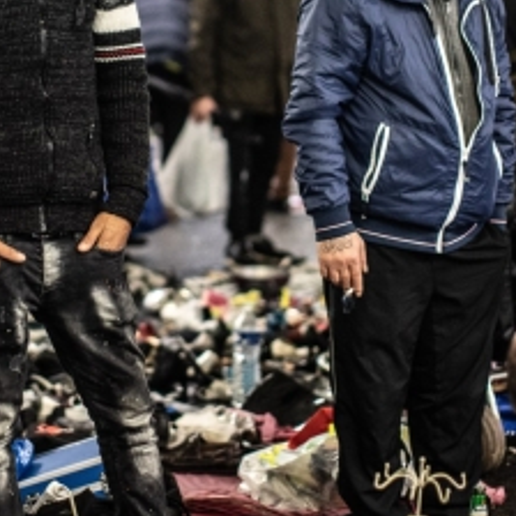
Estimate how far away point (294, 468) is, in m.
6.082
